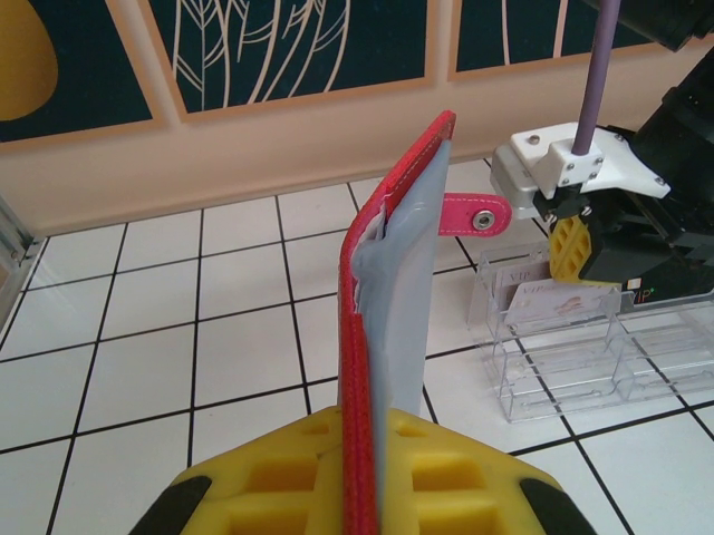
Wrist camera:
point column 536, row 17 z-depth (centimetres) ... 55.3
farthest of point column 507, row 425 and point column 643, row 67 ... point column 643, row 67
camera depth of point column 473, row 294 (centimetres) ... 42.3
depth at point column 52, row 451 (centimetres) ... 36.1
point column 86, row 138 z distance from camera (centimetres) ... 54.1
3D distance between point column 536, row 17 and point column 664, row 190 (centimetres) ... 43.1
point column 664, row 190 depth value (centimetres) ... 23.0
